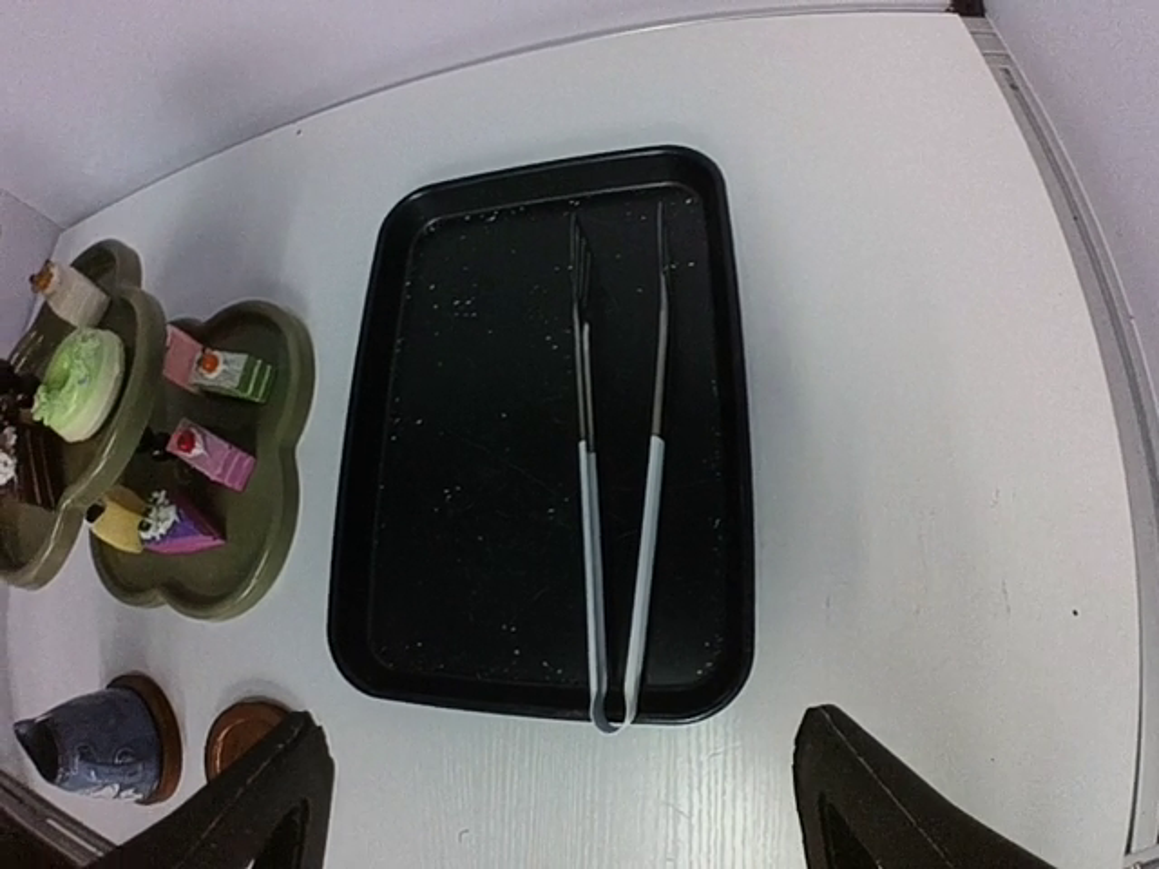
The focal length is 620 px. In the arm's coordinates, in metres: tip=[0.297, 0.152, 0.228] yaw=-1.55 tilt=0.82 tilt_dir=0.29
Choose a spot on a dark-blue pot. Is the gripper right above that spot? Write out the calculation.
Dark-blue pot: pixel (87, 744)
Where the gripper would land: (686, 669)
Gap right in the image: about -0.399 m
Gap up in the image: about -0.085 m
Image right, in the arm's axes = (cos(yaw), sin(yaw)) = (cos(-1.55), sin(-1.55)) = (0.021, -1.000)
Image up, in the arm's axes = (-sin(yaw), cos(yaw)) = (1.000, 0.021)
Move = gap right * image right + gap up * image up = -0.399 * (0.021, -1.000) + (-0.085) * (1.000, 0.021) = (-0.093, 0.397) m
Goal = tip + move = (0.297, 0.152) + (-0.093, 0.397) = (0.204, 0.549) m
Distance to move = sqrt((-0.093)^2 + 0.397^2) = 0.408 m
Lined up (within 0.02 m)? 0.408 >= 0.02, so no
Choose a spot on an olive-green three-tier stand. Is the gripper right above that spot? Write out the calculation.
Olive-green three-tier stand: pixel (272, 364)
Where the gripper would land: (686, 669)
Gap right in the image: about -0.289 m
Gap up in the image: about 0.210 m
Image right, in the arm's axes = (cos(yaw), sin(yaw)) = (cos(-1.55), sin(-1.55)) = (0.021, -1.000)
Image up, in the arm's axes = (-sin(yaw), cos(yaw)) = (1.000, 0.021)
Move = gap right * image right + gap up * image up = -0.289 * (0.021, -1.000) + 0.210 * (1.000, 0.021) = (0.204, 0.293) m
Goal = tip + move = (0.297, 0.152) + (0.204, 0.293) = (0.501, 0.445) m
Distance to move = sqrt(0.204^2 + 0.293^2) = 0.357 m
Lined up (within 0.02 m)? 0.357 >= 0.02, so no
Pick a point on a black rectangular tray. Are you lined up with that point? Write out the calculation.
Black rectangular tray: pixel (455, 451)
Where the gripper would land: (686, 669)
Gap right in the image: about -0.132 m
Gap up in the image: about 0.131 m
Image right, in the arm's axes = (cos(yaw), sin(yaw)) = (cos(-1.55), sin(-1.55)) = (0.021, -1.000)
Image up, in the arm's axes = (-sin(yaw), cos(yaw)) = (1.000, 0.021)
Move = gap right * image right + gap up * image up = -0.132 * (0.021, -1.000) + 0.131 * (1.000, 0.021) = (0.128, 0.135) m
Goal = tip + move = (0.297, 0.152) + (0.128, 0.135) = (0.425, 0.287) m
Distance to move = sqrt(0.128^2 + 0.135^2) = 0.186 m
Lined up (within 0.02 m)? 0.186 >= 0.02, so no
